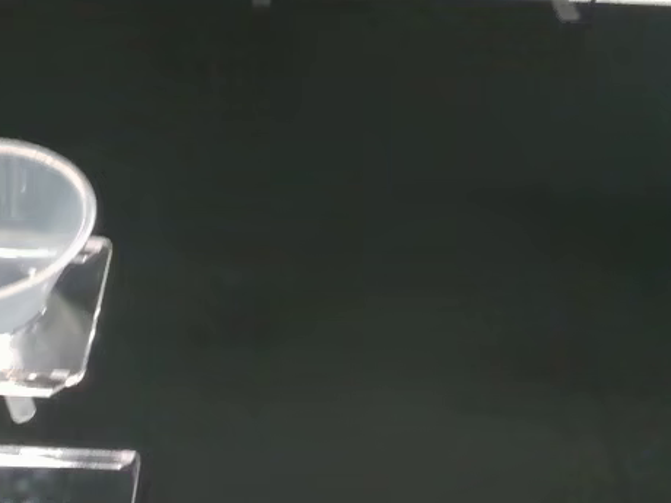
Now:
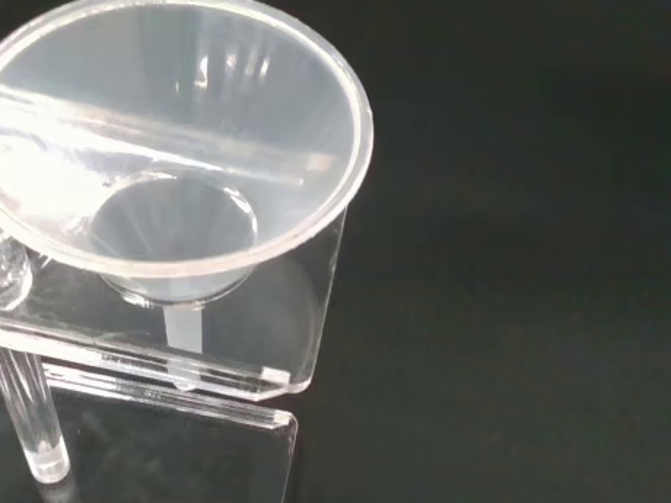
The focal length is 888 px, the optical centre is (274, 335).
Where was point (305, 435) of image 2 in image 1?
[146, 467]
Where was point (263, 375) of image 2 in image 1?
[52, 374]
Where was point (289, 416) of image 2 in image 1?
[132, 456]
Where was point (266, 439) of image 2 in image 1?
[114, 476]
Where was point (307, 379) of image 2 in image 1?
[81, 373]
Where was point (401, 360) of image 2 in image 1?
[220, 400]
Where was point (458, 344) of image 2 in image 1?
[264, 382]
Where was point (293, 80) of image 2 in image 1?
[46, 189]
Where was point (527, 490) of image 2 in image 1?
[323, 482]
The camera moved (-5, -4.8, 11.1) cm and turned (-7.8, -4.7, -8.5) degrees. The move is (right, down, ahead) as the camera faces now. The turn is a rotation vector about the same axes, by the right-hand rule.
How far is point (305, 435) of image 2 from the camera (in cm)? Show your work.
Match in image 1: (146, 467)
Lens distortion: small
Corrected for the turn = (146, 467) rotated by (7.8, 4.7, 8.5) degrees = (212, 330)
Disparity in y = 330 - 435 = -105 px
Pixels from centre = 330 - 335 = -5 px
Depth = (focal length * move down - pixels from centre * move ahead) / disparity = (888 * (-4.8) - (-5) * 11.1) / (-105) = (-4262.4 - (-55.5)) / (-105) = -4206.9 / (-105) = 40.1 cm
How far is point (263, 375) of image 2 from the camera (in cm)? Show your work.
Match in image 1: (52, 374)
Lens distortion: small
Corrected for the turn = (52, 374) rotated by (7.8, 4.7, 8.5) degrees = (132, 226)
Disparity in y = 226 - 375 = -149 px
Pixels from centre = 226 - 335 = -109 px
Depth = (focal length * move down - pixels from centre * move ahead) / disparity = (888 * (-4.8) - (-109) * 11.1) / (-149) = (-4262.4 - (-1209.9)) / (-149) = -3052.5 / (-149) = 20.5 cm
